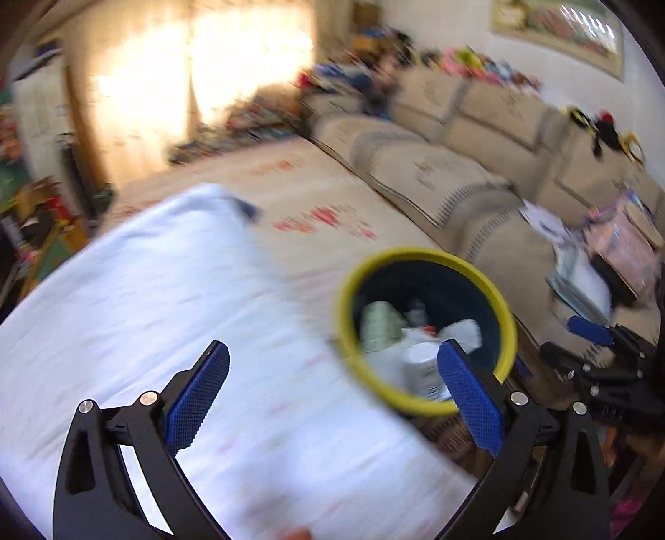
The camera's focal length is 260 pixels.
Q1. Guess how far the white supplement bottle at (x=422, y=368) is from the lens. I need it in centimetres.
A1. roughly 26.7 cm

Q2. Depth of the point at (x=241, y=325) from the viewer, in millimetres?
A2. roughly 208 mm

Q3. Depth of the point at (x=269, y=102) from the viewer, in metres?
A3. roughly 2.152 m

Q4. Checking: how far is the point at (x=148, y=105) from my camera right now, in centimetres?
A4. roughly 156.4 cm

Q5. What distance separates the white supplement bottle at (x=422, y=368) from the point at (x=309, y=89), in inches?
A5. roughly 92.3 in

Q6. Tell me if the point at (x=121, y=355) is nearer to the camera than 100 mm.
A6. no

